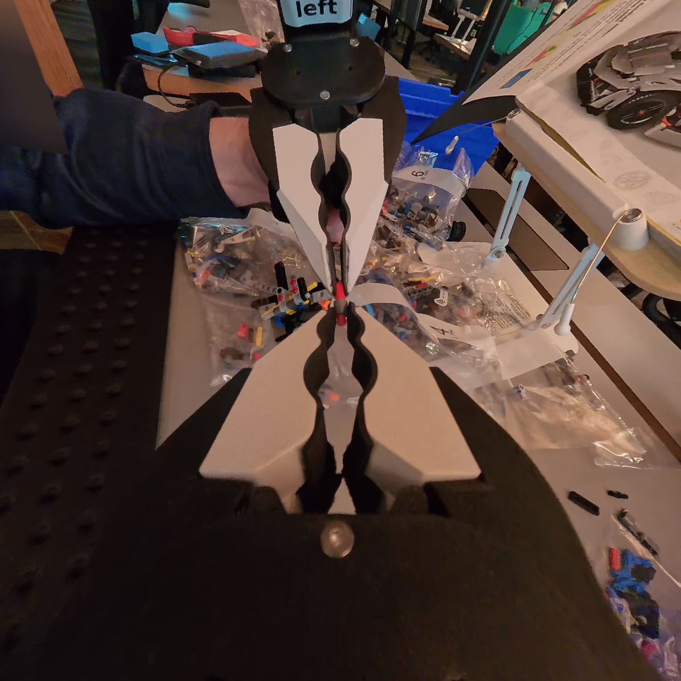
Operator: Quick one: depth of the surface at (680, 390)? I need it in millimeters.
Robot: About 371 millimeters
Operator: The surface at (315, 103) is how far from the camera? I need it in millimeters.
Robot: About 163 millimeters
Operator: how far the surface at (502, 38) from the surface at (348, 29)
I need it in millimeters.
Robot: About 3022 millimeters
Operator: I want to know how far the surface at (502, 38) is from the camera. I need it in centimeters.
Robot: About 208 centimeters
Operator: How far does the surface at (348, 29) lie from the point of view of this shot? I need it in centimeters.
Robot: About 17 centimeters
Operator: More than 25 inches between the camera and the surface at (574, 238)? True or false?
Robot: True
